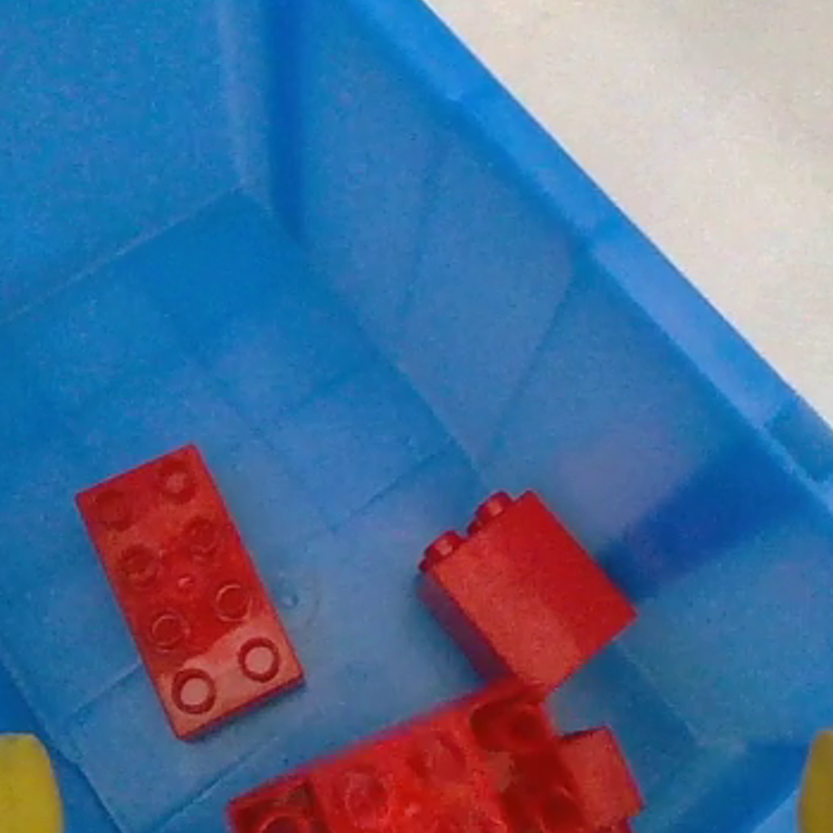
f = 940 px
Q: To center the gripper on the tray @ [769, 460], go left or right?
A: right
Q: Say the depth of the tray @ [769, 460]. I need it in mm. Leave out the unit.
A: 150
